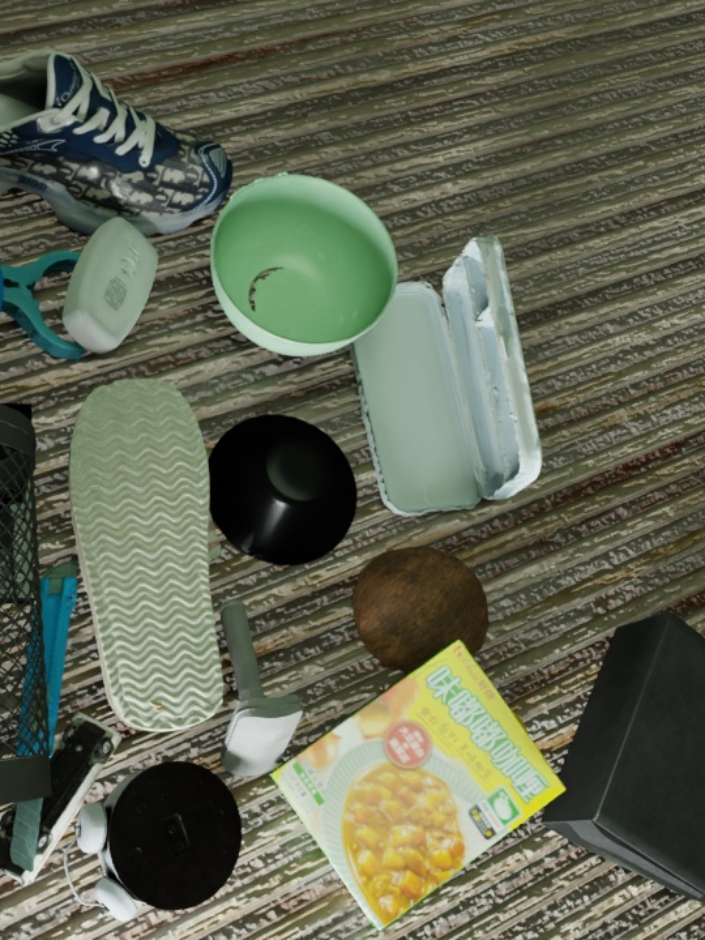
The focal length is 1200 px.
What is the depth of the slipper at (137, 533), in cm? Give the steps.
Edges: (130, 379), (157, 732)
Real size across the view ≈ 25.5 cm
Size in the image = √((157 - 130)² + (732 - 379)²) = 354 px
Depth = focal length × real size / size in the image = 1200 × 25.5 / 354 = 86.4 cm
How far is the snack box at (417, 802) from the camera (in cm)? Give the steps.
Edges: (324, 854), (516, 716)
Real size across the view ≈ 16.9 cm
Size in the image = √((516 - 324)² + (854 - 716)²) = 236 px
Depth = focal length × real size / size in the image = 1200 × 16.9 / 236 = 85.9 cm
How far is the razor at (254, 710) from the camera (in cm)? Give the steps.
Edges: (241, 602), (244, 780)
Real size across the view ≈ 12.7 cm
Size in the image = √((244 - 241)² + (780 - 602)²) = 178 px
Depth = focal length × real size / size in the image = 1200 × 12.7 / 178 = 85.6 cm
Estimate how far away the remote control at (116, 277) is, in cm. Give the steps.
Edges: (138, 229), (77, 344)
Real size across the view ≈ 9.9 cm
Size in the image = √((138 - 77)² + (344 - 229)²) = 130 px
Depth = focal length × real size / size in the image = 1200 × 9.9 / 130 = 91.4 cm
